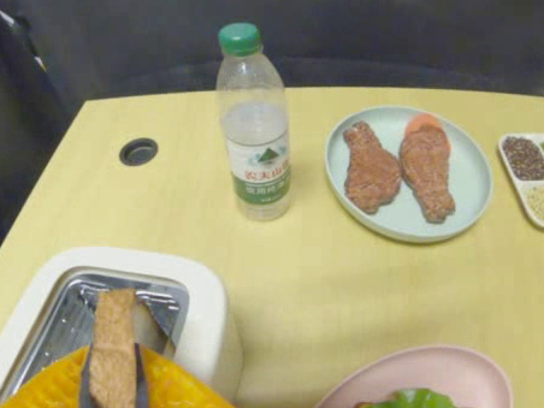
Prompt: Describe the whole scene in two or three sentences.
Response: A light wooden-looking table holds a clear plastic bottle with a green cap, a pale plate with two brown drumstick-shaped pieces, and a white toaster. A pink plate with something green on it is partly visible at the bottom, and a white divided dish is cut off at the right. A gripper with yellow-orange parts reaches in at the lower left, with a brown slice at the toaster.

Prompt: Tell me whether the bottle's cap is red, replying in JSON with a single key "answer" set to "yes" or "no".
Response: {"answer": "no"}

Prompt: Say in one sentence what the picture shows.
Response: The picture shows a tabletop with a toaster, a plastic bottle and plates of food-like items, seen from a gripper's camera.

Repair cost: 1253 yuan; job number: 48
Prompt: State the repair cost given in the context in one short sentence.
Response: The repair cost is 1253 yuan.

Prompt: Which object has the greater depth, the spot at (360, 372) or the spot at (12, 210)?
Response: The spot at (12, 210)

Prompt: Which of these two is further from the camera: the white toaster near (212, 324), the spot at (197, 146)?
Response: The spot at (197, 146)

